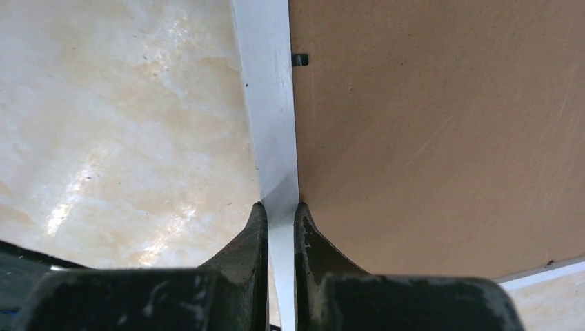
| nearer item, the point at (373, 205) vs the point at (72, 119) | point at (72, 119) |
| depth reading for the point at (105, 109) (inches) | 5.9 |
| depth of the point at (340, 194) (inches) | 7.8 |
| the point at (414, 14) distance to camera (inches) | 5.6 |
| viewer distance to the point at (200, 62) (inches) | 5.6 |
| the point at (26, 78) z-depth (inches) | 5.3 |
